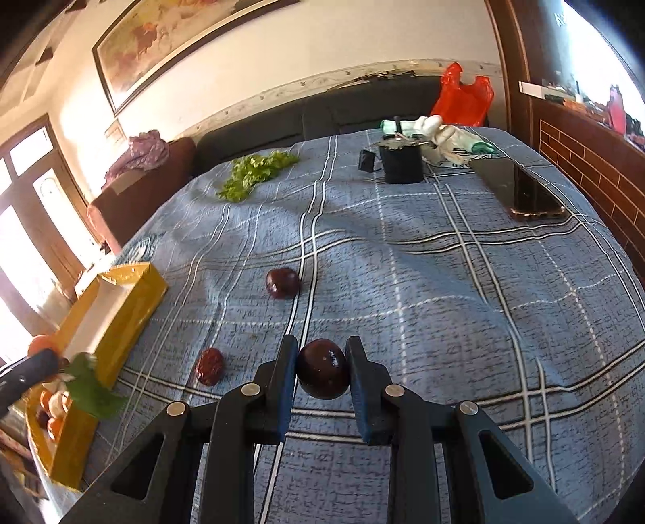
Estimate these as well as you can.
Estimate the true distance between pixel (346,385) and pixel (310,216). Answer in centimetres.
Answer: Approximately 19.8 cm.
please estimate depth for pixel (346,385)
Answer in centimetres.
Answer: Approximately 10.5 cm.
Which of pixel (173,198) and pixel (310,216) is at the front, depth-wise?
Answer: Pixel (310,216).
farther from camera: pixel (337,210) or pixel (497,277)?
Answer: Pixel (337,210).
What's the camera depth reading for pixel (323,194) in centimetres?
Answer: Approximately 31.3 cm.
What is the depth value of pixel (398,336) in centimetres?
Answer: Approximately 15.2 cm.
